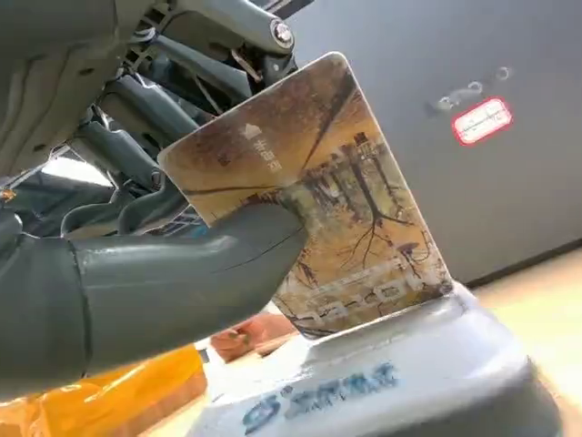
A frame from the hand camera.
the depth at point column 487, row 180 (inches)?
11 inches
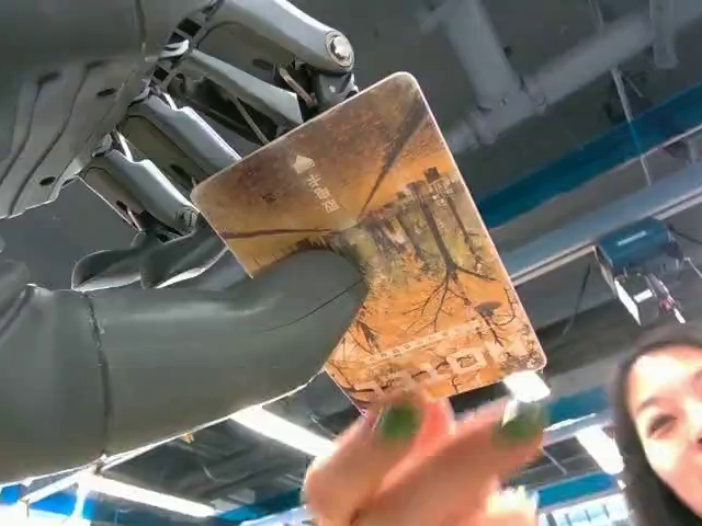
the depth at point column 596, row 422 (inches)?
117 inches
